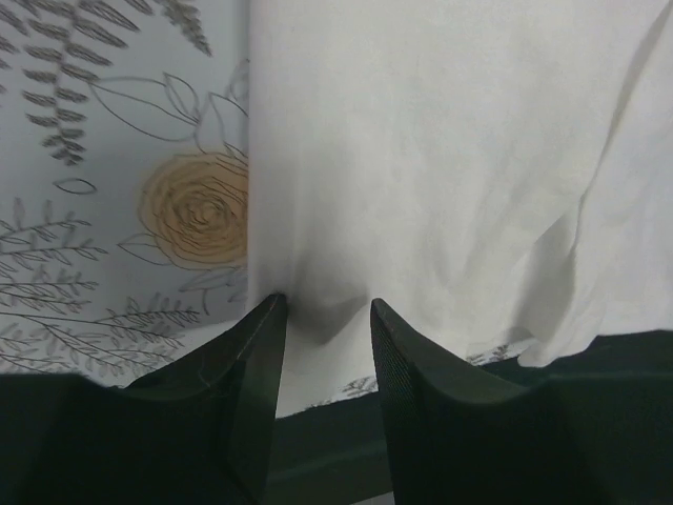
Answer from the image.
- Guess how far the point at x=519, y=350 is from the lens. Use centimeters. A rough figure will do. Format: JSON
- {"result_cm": 21}
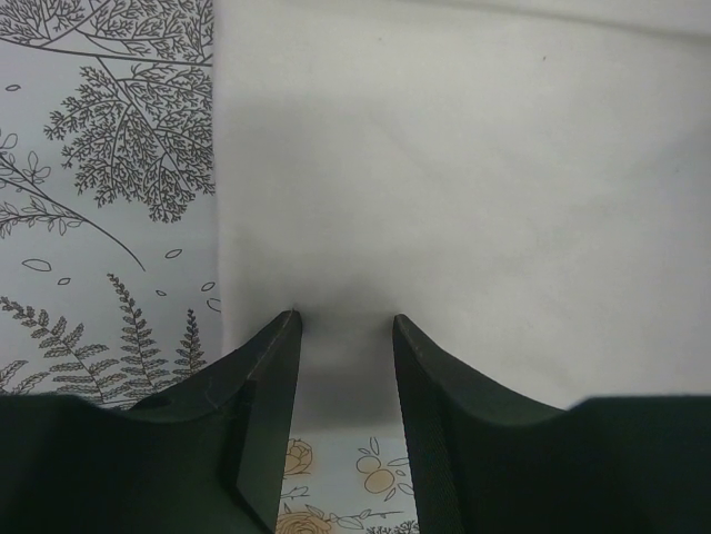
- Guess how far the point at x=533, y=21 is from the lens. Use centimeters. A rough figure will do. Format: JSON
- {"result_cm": 13}
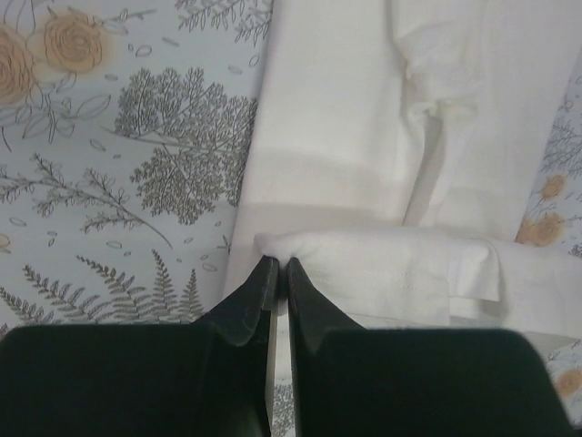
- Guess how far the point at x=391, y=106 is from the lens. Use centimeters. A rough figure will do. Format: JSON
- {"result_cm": 22}
